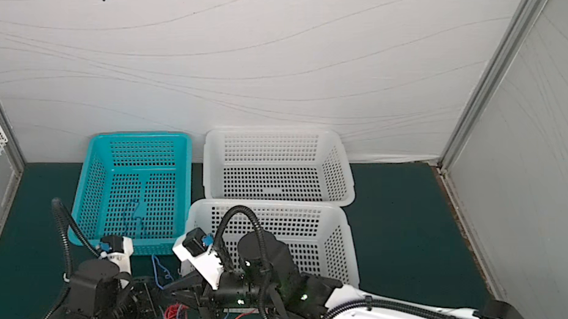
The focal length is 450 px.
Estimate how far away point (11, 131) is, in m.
1.183
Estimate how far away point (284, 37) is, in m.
0.970
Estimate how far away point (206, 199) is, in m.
1.041
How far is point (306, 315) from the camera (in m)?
0.598
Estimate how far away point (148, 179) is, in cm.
120.7
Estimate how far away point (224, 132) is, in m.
1.188
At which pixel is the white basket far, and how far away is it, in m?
(304, 165), 1.233 m
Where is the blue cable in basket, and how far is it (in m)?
(148, 211), 1.134 m
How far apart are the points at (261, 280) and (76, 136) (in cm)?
76.0
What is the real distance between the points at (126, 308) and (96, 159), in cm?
55.9
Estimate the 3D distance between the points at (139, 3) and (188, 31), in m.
0.113
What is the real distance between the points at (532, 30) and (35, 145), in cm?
120.6
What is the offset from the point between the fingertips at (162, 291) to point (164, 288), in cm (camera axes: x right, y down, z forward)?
0.4, -0.8, -1.0
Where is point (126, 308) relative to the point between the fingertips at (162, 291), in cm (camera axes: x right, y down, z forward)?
-4.9, 1.6, -4.9
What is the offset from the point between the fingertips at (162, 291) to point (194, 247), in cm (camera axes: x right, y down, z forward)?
5.8, -8.2, -8.5
